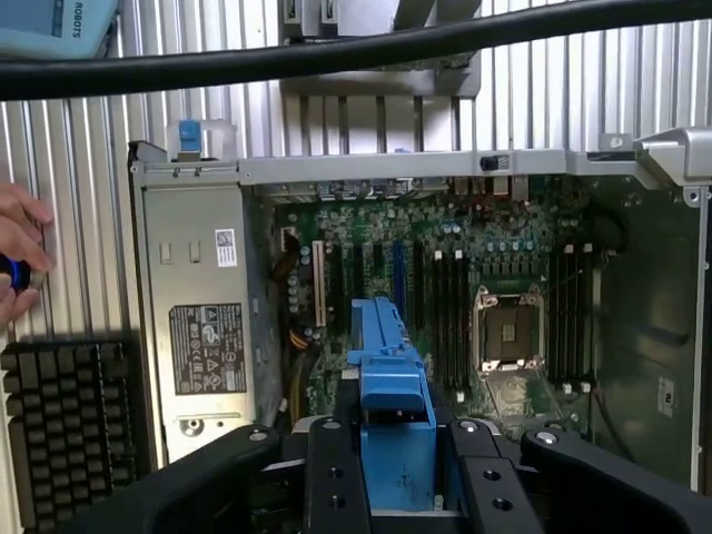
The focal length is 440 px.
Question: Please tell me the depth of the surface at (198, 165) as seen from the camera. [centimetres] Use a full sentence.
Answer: From the viewpoint of this photo, the surface at (198, 165) is 29.3 cm away.

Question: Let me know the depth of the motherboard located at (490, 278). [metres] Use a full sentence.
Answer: The depth of the motherboard located at (490, 278) is 0.460 m.

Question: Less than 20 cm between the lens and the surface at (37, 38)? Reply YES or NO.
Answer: NO.

